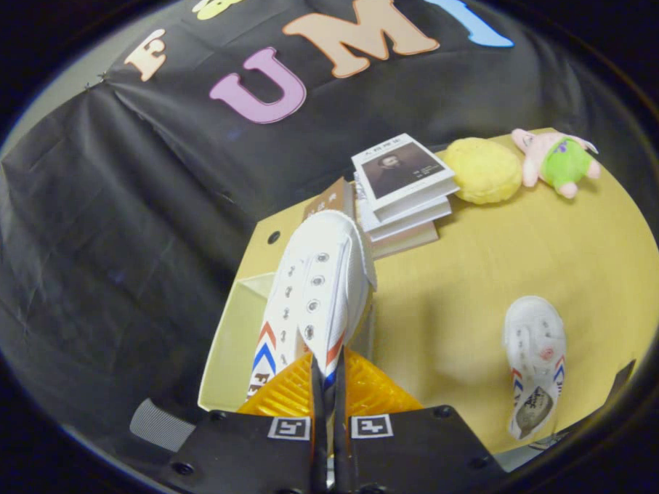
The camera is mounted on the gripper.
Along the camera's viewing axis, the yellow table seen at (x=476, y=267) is 13.5 in out.
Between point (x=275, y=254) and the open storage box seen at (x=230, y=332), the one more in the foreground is the open storage box seen at (x=230, y=332).
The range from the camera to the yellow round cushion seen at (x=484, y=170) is 13.5 in.
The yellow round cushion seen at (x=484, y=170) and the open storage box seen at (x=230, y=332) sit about 21.5 in from each other.
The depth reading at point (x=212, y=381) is 10.8 in.
